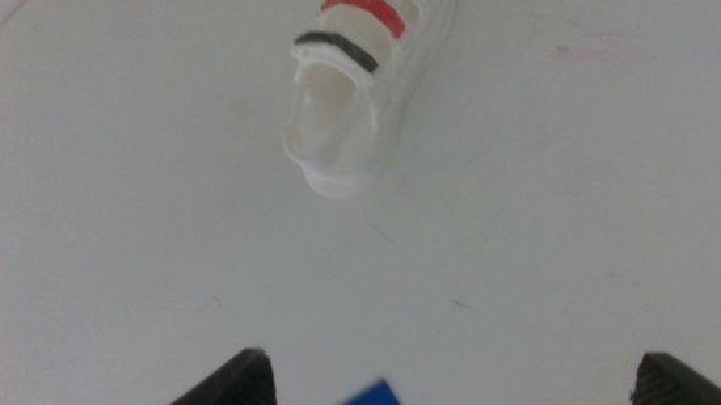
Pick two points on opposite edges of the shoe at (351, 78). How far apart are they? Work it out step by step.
True size ≈ 6.0 cm
Opposite edges: (293, 50), (404, 104)
Size in the image = √((404 - 293)² + (104 - 50)²) = 123 px
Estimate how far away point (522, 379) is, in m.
0.284
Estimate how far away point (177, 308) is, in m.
0.333
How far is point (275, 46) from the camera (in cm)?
31.7
